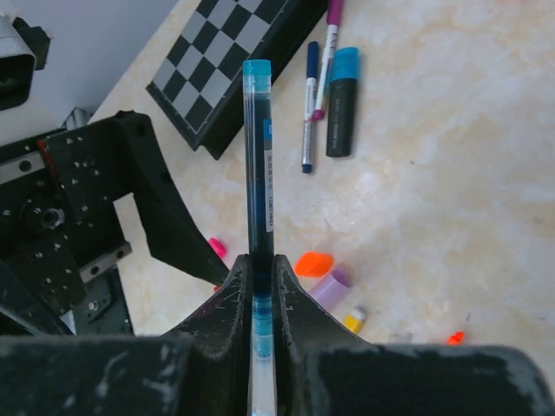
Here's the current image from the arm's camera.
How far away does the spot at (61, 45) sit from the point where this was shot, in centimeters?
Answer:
61.8 cm.
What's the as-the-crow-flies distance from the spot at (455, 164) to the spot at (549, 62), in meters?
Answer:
0.097 m.
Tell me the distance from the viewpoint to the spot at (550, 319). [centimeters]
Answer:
24.7 cm.
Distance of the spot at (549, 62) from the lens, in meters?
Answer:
0.277 m.
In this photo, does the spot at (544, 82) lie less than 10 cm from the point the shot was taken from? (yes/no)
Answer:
No.
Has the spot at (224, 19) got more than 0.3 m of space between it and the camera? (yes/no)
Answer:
Yes.
